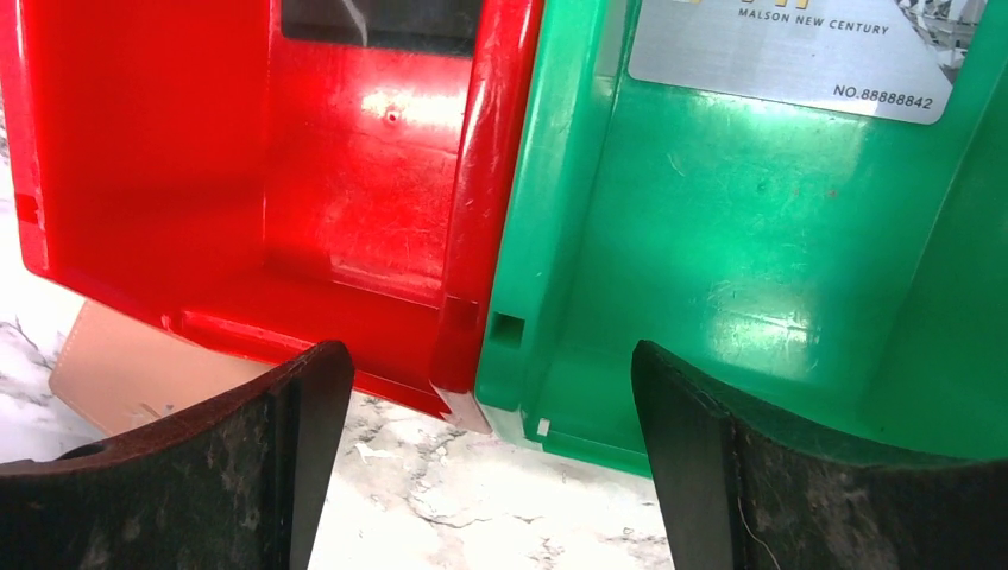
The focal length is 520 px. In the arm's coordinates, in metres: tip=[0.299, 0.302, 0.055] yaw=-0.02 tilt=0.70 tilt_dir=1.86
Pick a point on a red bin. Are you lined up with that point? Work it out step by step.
Red bin: at (357, 178)
Spot straight below the gripper: (489, 353)
Gap right in the picture ≈ -0.058 m
Gap up in the picture ≈ 0.051 m
Picture right, in the arm's axes = (cos(yaw), sin(yaw)) = (cos(-0.02), sin(-0.02)) = (1.000, -0.020)
Picture up, in the arm's axes = (-sin(yaw), cos(yaw)) = (0.020, 1.000)
Move = gap right × picture right + gap up × picture up = -0.058 × (1.000, -0.020) + 0.051 × (0.020, 1.000) = (-0.057, 0.052) m
Target = tip + move = (0.299, 0.302) + (-0.057, 0.052) = (0.242, 0.354) m
Distance to move = √((-0.057)² + 0.052²) = 0.077 m
Lined up (within 0.02 m)? 0.077 ≥ 0.02, so no
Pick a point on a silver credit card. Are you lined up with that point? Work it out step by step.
Silver credit card: at (785, 54)
Spot straight below the gripper: (489, 353)
Gap right in the picture ≈ 0.078 m
Gap up in the picture ≈ 0.084 m
Picture right, in the arm's axes = (cos(yaw), sin(yaw)) = (cos(-0.02), sin(-0.02)) = (1.000, -0.020)
Picture up, in the arm's axes = (-sin(yaw), cos(yaw)) = (0.020, 1.000)
Move = gap right × picture right + gap up × picture up = 0.078 × (1.000, -0.020) + 0.084 × (0.020, 1.000) = (0.080, 0.082) m
Target = tip + move = (0.299, 0.302) + (0.080, 0.082) = (0.379, 0.384) m
Distance to move = √(0.080² + 0.082²) = 0.115 m
Lined up (within 0.02 m)? 0.115 ≥ 0.02, so no
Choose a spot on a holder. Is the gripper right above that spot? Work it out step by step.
Holder: at (119, 368)
Spot straight below the gripper: (489, 353)
Gap right in the picture ≈ -0.160 m
Gap up in the picture ≈ -0.023 m
Picture right, in the arm's axes = (cos(yaw), sin(yaw)) = (cos(-0.02), sin(-0.02)) = (1.000, -0.020)
Picture up, in the arm's axes = (-sin(yaw), cos(yaw)) = (0.020, 1.000)
Move = gap right × picture right + gap up × picture up = -0.160 × (1.000, -0.020) + (-0.023) × (0.020, 1.000) = (-0.160, -0.020) m
Target = tip + move = (0.299, 0.302) + (-0.160, -0.020) = (0.139, 0.282) m
Distance to move = √((-0.160)² + (-0.020)²) = 0.161 m
Lined up (within 0.02 m)? 0.161 ≥ 0.02, so no
